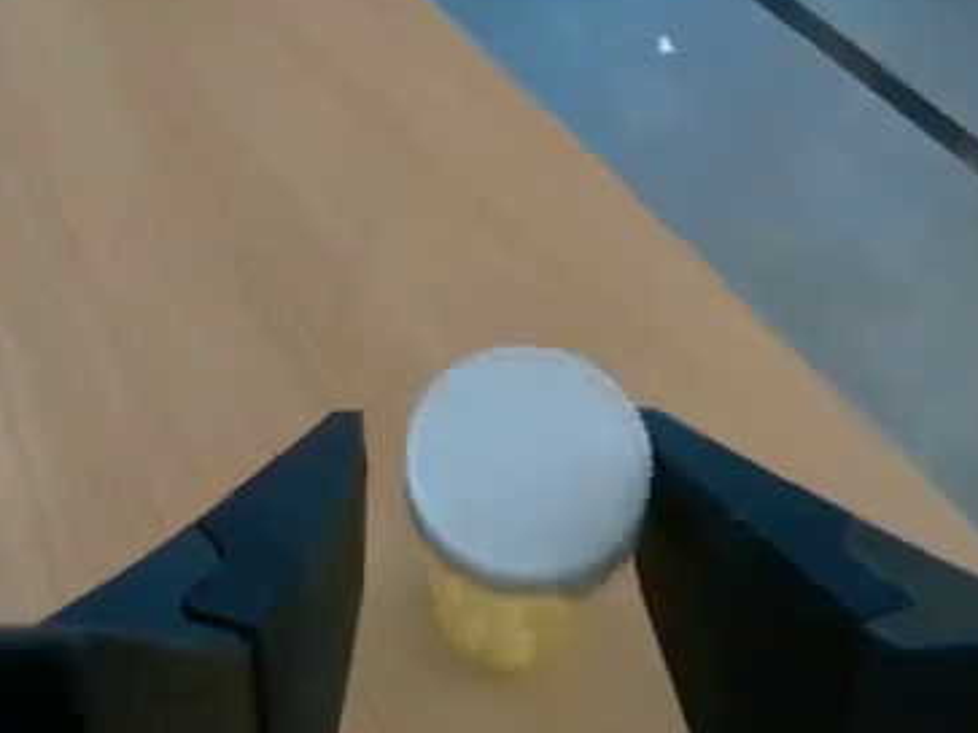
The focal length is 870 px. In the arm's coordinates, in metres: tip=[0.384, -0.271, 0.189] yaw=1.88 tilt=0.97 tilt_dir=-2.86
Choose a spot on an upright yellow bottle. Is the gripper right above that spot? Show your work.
Upright yellow bottle: pixel (521, 507)
Where the gripper would land: (477, 560)
Offset right in the picture ≈ -0.002 m
Offset up in the picture ≈ -0.015 m, ignoring height (the point only appears above the landing spot because of the viewpoint)
Picture right, in the arm's axes = (cos(yaw), sin(yaw)) = (cos(1.88), sin(1.88)) = (-0.304, 0.953)
Picture up, in the arm's axes = (-sin(yaw), cos(yaw)) = (-0.953, -0.304)
Move = offset right × picture right + offset up × picture up = -0.002 × (-0.304, 0.953) + (-0.015) × (-0.953, -0.304) = (0.015, 0.003) m
New position = tip + move = (0.384, -0.271) + (0.015, 0.003) = (0.399, -0.268) m
Distance to move = √(0.015² + 0.003²) = 0.015 m
Lined up (within 0.02 m)? 0.015 < 0.02, so yes
